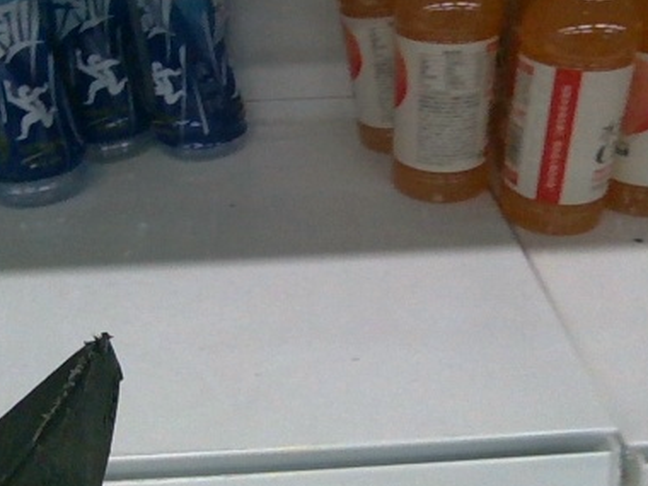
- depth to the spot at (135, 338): 33.7 centimeters.
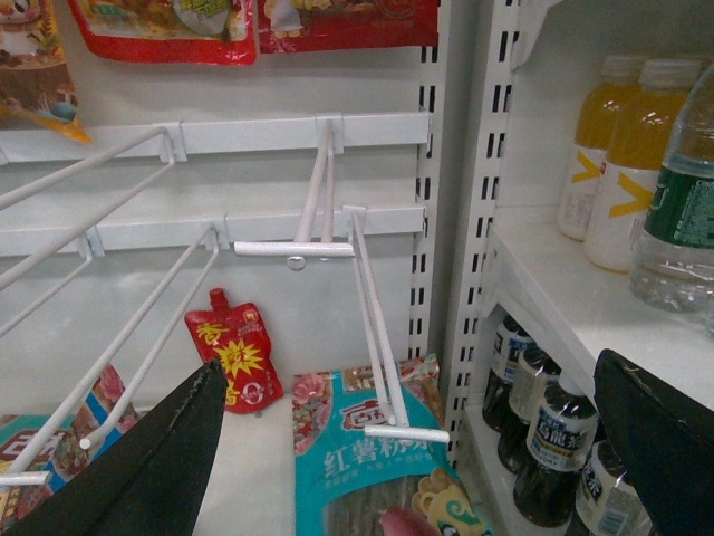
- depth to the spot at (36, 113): 36.7 centimeters.
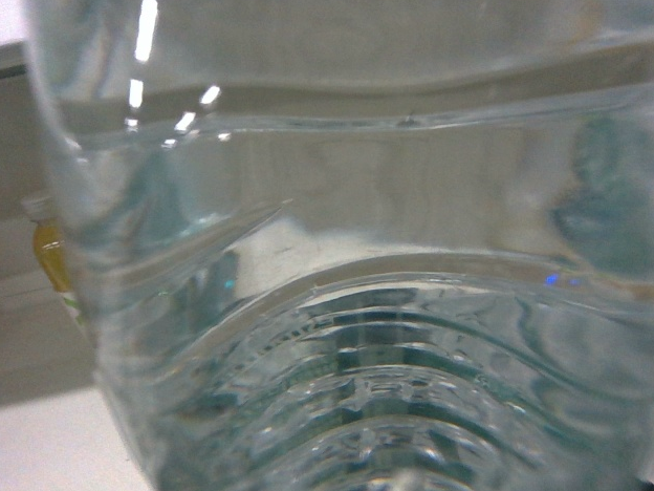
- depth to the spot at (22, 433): 37.4 centimeters.
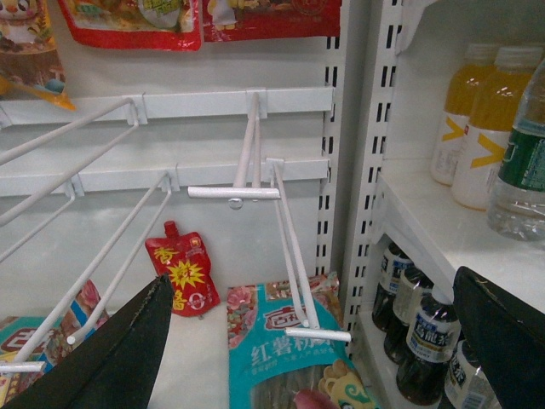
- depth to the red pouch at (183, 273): 57.2 centimeters.
